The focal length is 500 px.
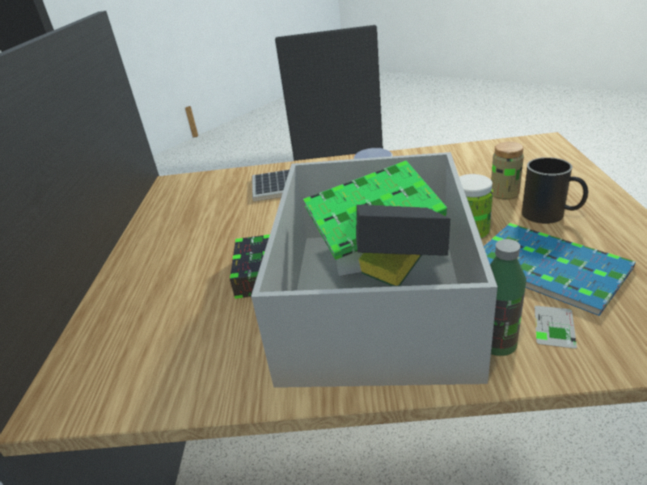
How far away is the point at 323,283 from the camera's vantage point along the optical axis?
0.91 metres

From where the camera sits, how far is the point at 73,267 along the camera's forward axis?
0.93m

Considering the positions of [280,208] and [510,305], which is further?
[280,208]

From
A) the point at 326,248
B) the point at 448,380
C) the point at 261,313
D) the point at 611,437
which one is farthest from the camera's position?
the point at 611,437

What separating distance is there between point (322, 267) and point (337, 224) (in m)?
0.17

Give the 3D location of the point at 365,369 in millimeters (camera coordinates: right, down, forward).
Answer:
(58, 175, 684)

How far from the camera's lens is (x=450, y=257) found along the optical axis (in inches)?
36.59

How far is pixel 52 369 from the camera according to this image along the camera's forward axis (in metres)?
0.80

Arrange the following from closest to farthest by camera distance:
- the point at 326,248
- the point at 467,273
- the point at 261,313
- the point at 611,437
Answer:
1. the point at 261,313
2. the point at 467,273
3. the point at 326,248
4. the point at 611,437

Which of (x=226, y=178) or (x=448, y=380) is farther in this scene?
(x=226, y=178)

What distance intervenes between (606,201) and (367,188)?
21.53 inches

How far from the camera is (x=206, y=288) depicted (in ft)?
3.08

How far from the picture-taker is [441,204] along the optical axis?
806 mm

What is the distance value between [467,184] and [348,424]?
497 millimetres

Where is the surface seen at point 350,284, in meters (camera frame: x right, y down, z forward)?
(0.049, 0.076, 0.894)

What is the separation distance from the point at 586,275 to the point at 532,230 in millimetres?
152

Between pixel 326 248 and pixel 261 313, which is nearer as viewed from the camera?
pixel 261 313

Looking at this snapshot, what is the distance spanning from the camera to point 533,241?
924mm

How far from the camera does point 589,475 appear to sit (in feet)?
3.97

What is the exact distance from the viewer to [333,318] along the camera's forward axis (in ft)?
2.09

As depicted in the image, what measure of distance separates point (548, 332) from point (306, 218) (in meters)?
0.50

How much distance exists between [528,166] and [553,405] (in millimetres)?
487

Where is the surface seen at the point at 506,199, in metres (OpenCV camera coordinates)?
(0.401, -0.095, 1.088)
